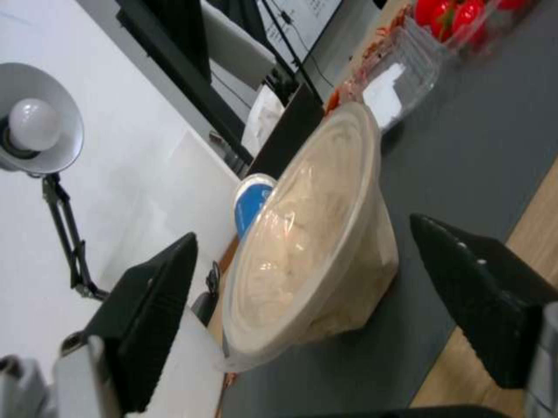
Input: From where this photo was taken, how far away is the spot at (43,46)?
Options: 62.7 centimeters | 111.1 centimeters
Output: 62.7 centimeters
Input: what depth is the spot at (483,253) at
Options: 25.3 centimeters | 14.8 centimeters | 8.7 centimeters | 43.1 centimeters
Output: 8.7 centimeters
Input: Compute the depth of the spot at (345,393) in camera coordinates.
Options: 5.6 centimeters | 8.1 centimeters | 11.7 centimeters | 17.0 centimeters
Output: 17.0 centimeters
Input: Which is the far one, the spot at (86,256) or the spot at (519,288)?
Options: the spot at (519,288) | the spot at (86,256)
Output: the spot at (86,256)
